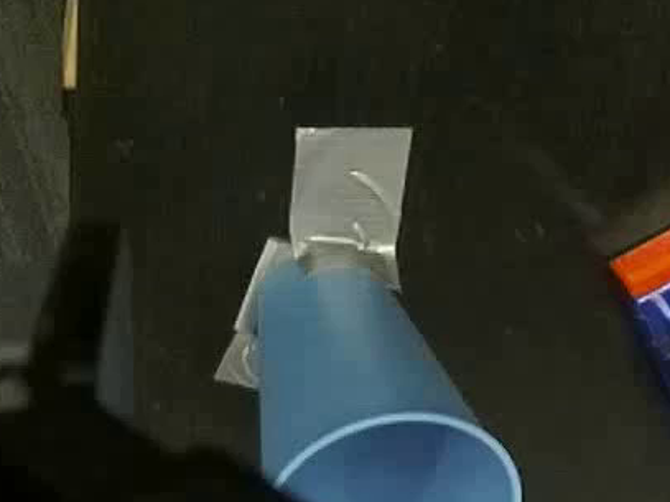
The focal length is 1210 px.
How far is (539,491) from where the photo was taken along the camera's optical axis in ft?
1.963

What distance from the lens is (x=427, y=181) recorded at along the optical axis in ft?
1.675

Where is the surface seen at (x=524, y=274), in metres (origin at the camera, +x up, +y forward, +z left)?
(-0.010, 0.540, -0.083)

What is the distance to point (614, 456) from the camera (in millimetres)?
598

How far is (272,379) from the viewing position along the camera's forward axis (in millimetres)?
456

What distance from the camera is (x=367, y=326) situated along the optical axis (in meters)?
0.462

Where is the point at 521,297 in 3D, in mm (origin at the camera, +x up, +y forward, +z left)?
(-20, 545, -83)

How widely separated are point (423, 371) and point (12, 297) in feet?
3.994

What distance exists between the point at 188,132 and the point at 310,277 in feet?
0.260

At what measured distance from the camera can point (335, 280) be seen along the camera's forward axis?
1.630 feet

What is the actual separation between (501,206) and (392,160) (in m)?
0.055

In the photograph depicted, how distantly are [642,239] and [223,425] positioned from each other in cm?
20.5

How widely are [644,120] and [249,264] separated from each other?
0.579 feet

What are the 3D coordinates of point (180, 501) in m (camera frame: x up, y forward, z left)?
(-0.019, 0.089, 0.012)

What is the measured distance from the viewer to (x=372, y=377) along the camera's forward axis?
0.422 m

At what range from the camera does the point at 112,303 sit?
0.432ft

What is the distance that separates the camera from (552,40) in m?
0.488
